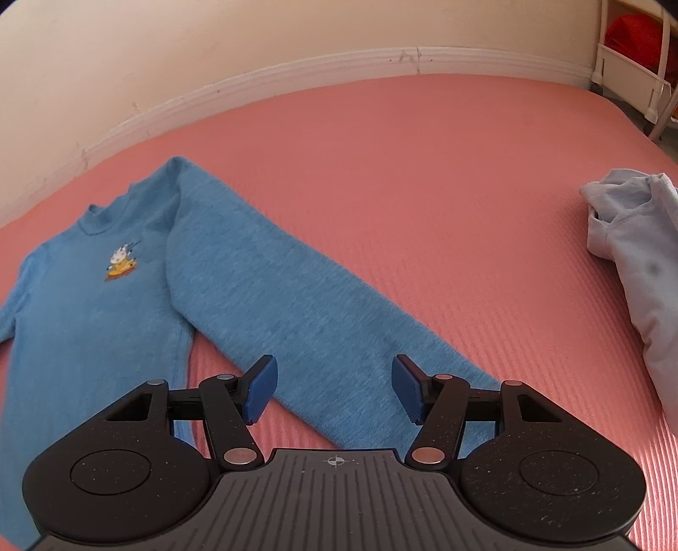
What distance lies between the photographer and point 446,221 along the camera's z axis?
0.25 metres

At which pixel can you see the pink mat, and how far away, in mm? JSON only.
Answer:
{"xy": [424, 178], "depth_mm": 286}

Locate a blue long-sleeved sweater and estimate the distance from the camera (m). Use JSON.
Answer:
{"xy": [85, 297], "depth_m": 0.256}

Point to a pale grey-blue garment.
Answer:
(636, 263)

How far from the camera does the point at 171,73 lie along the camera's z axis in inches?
17.02

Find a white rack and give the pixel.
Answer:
(636, 64)

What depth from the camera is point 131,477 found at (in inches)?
1.77

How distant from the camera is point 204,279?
8.67 inches

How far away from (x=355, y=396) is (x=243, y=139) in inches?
15.25

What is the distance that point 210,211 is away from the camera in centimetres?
24.6

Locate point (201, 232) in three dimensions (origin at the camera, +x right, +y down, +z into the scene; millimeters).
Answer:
(-107, -49, 238)

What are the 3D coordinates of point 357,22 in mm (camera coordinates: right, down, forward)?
(37, -467, 406)

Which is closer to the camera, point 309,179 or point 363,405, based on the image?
point 363,405

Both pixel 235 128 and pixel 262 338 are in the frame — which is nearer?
pixel 262 338

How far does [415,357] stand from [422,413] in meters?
0.09

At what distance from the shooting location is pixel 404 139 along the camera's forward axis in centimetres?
33.6

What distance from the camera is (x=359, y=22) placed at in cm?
40.6

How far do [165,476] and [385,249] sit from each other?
0.21 metres

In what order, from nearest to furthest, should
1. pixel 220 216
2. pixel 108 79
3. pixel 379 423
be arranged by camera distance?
1. pixel 379 423
2. pixel 220 216
3. pixel 108 79

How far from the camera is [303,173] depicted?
1.048 feet

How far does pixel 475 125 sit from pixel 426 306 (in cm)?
29.3
